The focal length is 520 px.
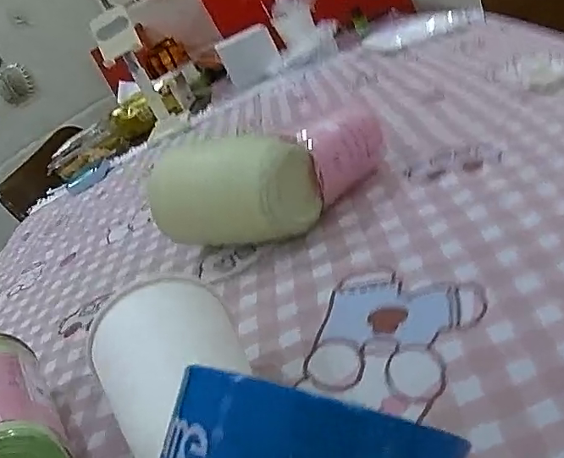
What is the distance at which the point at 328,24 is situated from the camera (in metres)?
0.81

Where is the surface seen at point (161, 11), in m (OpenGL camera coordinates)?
(-0.293, 0.557, -1.210)

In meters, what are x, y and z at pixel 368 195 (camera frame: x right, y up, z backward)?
(0.059, 0.024, -0.360)

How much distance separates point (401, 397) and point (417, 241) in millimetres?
112

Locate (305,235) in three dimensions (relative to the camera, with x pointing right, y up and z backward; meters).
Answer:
(0.015, -0.004, -0.348)

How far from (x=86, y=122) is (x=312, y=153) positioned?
3.790ft

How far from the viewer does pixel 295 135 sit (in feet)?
1.14

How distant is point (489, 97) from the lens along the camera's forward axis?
1.428 ft

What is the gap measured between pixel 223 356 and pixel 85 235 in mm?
425

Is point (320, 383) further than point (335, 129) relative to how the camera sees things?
No

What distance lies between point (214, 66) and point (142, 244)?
79.2 cm

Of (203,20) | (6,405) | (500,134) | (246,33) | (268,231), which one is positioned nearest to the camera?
(6,405)

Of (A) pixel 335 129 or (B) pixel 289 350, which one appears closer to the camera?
(B) pixel 289 350

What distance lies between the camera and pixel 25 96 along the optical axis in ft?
4.20

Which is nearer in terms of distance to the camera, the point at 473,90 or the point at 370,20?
the point at 473,90

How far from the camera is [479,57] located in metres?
0.55

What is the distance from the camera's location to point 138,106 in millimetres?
916

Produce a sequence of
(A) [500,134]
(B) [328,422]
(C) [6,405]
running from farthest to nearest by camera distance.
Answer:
(A) [500,134] → (C) [6,405] → (B) [328,422]

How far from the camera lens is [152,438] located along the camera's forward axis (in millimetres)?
168

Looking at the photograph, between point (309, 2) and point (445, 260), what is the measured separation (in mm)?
734

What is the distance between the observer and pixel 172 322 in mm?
202

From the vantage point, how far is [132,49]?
76.5 cm

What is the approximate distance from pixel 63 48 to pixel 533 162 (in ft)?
4.09
